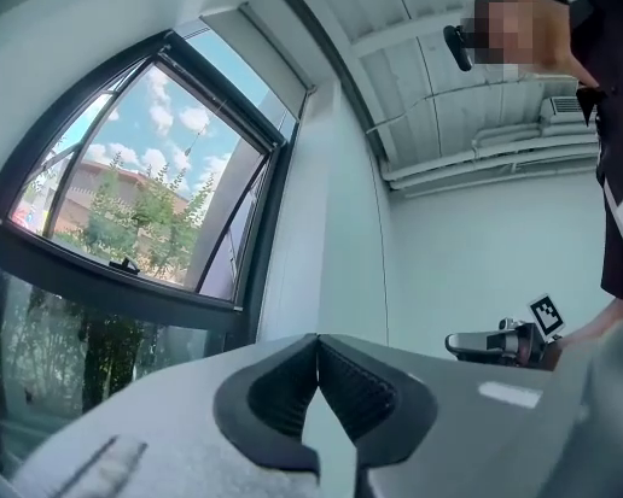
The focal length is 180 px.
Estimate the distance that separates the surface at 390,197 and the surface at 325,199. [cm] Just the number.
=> 177.1
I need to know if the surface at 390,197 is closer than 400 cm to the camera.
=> Yes.
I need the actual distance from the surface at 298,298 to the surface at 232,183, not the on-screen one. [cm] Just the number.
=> 55.1
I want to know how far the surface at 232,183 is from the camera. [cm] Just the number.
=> 71.3
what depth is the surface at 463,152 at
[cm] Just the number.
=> 123.0
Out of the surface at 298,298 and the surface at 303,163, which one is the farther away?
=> surface at 303,163
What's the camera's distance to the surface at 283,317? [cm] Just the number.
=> 52.2
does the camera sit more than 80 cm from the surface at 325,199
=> No.
